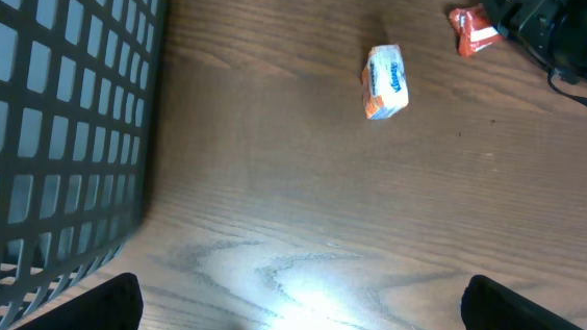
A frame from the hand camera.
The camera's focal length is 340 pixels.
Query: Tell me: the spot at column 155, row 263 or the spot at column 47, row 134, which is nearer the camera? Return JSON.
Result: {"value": "spot at column 47, row 134"}
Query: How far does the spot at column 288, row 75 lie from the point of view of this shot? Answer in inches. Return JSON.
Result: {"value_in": 14.7}
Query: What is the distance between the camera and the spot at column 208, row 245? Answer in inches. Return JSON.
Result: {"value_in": 14.5}
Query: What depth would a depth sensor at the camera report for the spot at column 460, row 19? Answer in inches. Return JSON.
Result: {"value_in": 13.8}
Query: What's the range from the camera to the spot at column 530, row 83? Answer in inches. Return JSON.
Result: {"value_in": 14.1}
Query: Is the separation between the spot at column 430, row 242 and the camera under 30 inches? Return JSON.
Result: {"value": true}
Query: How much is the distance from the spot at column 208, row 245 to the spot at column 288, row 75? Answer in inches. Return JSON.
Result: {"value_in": 8.1}
